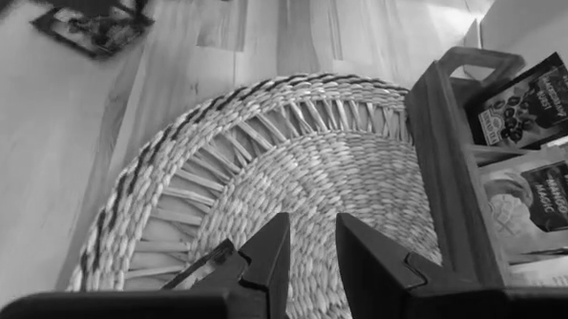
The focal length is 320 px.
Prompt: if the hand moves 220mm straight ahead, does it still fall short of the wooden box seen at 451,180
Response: no

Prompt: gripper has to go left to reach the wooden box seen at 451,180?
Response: no

